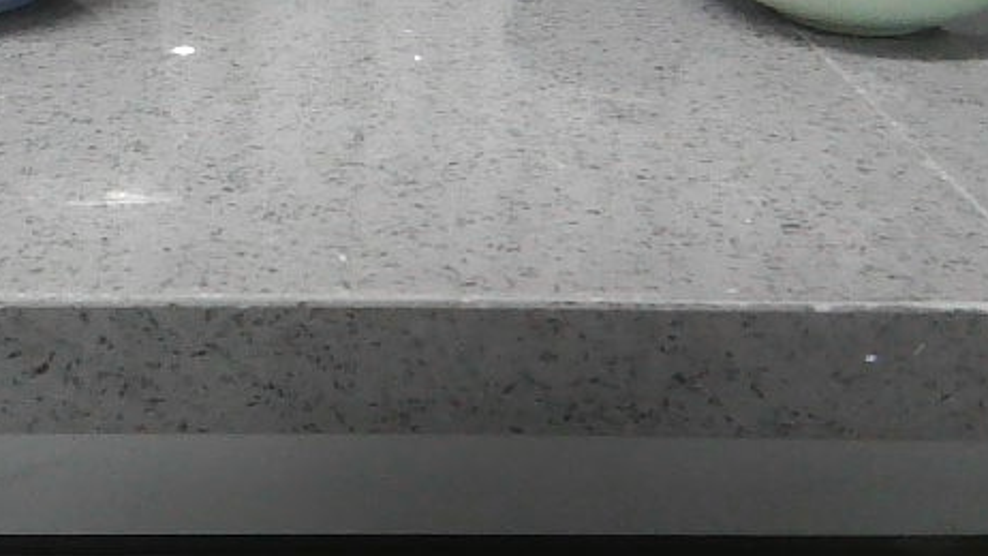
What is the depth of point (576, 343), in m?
0.247
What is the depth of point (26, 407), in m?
0.255
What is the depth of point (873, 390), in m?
0.252
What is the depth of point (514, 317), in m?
0.244
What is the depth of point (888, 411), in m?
0.254
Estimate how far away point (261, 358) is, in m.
0.249
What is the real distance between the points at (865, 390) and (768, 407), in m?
0.023
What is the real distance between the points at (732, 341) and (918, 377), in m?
0.046
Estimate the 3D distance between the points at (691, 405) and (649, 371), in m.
0.015
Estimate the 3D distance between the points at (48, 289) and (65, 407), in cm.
3.2
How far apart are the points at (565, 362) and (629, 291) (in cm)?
2.3
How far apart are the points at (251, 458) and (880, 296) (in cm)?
16.5
